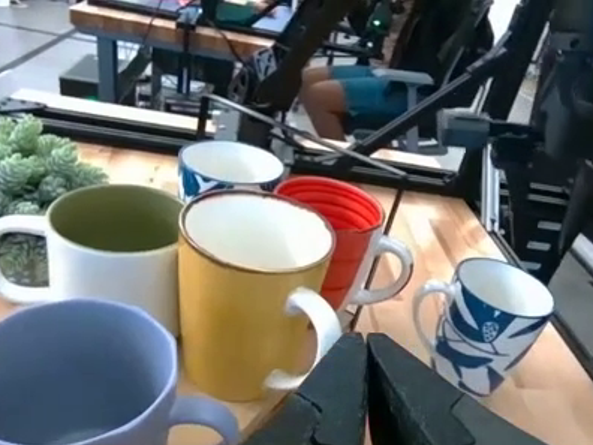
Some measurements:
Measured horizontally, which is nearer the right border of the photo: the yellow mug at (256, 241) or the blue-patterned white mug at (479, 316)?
The blue-patterned white mug
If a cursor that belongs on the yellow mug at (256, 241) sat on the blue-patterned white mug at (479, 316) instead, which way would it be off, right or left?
Right
